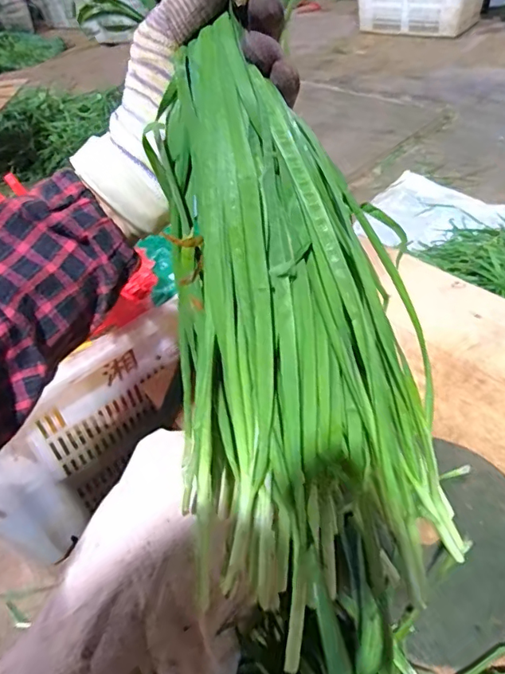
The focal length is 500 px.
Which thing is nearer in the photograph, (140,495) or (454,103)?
(140,495)

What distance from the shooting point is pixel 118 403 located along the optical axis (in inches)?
27.23

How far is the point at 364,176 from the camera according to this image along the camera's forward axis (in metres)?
1.447

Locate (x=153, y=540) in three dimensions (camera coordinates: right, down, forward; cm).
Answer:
(-7.5, 15.2, 41.1)

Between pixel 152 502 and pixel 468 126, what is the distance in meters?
1.614

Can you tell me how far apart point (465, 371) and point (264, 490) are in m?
0.438

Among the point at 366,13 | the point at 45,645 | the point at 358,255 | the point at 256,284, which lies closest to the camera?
the point at 256,284

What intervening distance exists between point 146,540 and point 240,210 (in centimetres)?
27.7

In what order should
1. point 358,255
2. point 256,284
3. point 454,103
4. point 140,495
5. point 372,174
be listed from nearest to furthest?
1. point 256,284
2. point 358,255
3. point 140,495
4. point 372,174
5. point 454,103

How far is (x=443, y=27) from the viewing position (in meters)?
2.137

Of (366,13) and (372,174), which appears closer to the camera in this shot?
(372,174)

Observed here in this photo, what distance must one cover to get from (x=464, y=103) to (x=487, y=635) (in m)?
1.725

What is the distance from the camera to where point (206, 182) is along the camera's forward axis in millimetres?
274

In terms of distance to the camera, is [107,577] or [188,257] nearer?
[188,257]

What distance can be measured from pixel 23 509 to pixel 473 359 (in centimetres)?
60.5

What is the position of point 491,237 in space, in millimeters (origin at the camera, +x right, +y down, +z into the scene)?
(490, -205, 1004)

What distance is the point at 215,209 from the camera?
0.270m

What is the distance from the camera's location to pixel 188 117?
0.275 meters

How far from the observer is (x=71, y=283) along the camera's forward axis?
0.294 metres

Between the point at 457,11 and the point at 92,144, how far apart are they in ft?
8.028

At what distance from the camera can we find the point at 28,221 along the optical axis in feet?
0.906

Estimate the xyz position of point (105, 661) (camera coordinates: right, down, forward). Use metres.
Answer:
(-0.101, 0.221, 0.384)

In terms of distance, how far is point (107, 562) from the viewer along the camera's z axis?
16.06 inches
